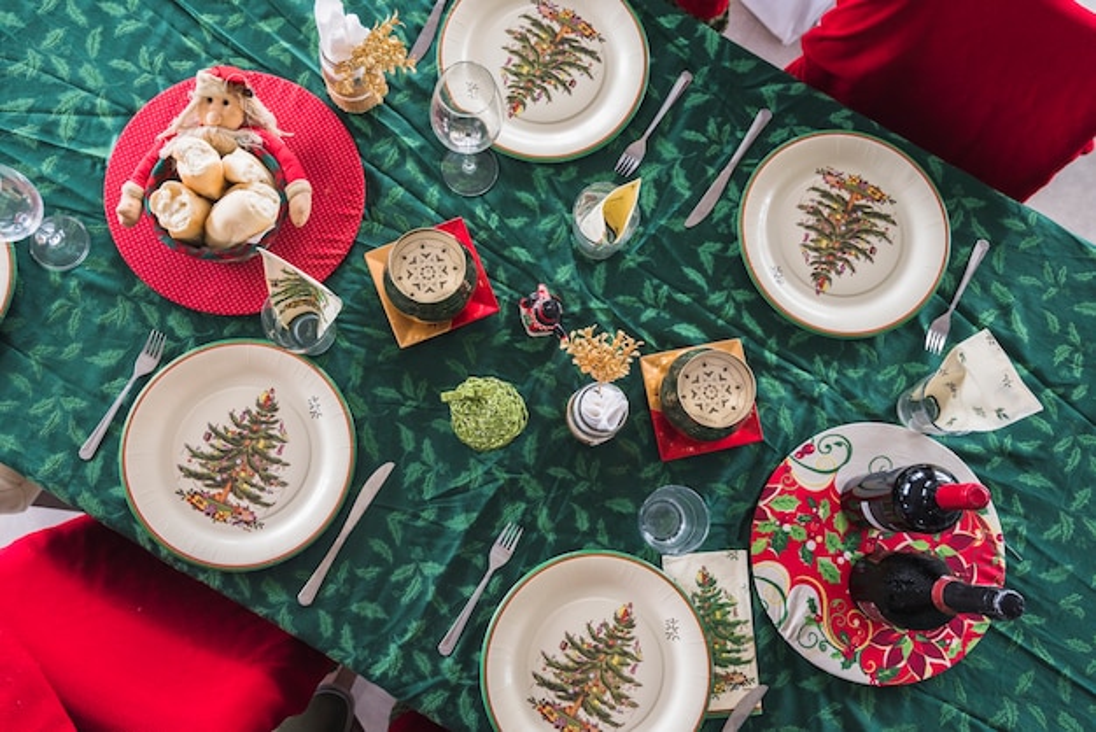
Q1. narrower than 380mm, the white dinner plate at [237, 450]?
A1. yes

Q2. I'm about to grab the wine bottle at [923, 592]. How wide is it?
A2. ~82mm

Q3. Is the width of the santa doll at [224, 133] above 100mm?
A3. yes

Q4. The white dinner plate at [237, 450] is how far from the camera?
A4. ~1149mm

